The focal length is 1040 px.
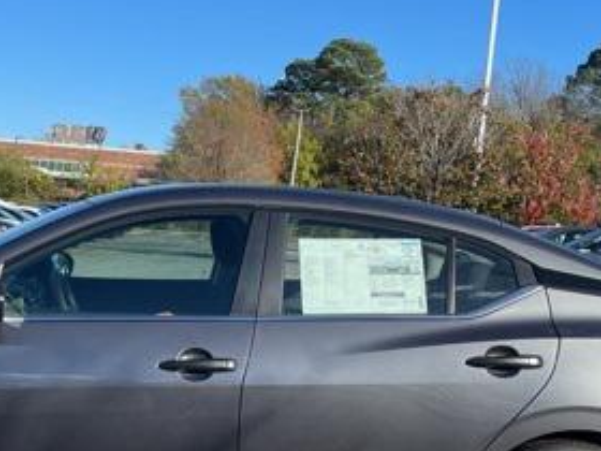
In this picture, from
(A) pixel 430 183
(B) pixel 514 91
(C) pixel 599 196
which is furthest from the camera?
(B) pixel 514 91

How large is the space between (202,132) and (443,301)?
1973 inches

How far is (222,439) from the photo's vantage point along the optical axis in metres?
3.66

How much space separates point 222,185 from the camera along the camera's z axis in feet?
13.5

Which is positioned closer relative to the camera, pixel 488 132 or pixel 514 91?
pixel 488 132

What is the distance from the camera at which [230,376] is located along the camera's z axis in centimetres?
367

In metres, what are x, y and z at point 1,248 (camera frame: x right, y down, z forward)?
(-1.13, 0.08, 3.86)

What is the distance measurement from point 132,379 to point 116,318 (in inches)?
9.6

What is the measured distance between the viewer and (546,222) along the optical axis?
29243 mm

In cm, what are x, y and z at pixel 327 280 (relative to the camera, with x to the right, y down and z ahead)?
(10, 21, 395)

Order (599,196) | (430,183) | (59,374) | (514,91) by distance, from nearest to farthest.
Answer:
(59,374) < (430,183) < (599,196) < (514,91)

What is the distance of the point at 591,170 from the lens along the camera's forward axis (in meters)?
47.5

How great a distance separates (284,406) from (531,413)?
89 cm

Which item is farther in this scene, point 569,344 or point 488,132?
point 488,132

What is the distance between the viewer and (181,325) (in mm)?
3743

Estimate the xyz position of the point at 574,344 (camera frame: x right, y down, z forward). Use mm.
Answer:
(993, 440, 3888)

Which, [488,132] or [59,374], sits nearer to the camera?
[59,374]

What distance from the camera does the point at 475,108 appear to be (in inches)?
1016

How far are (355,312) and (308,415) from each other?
1.45 ft

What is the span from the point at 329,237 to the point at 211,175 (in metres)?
46.8

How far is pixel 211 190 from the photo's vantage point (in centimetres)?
408

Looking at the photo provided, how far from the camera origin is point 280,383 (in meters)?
3.69

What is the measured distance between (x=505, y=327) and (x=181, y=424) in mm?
1245
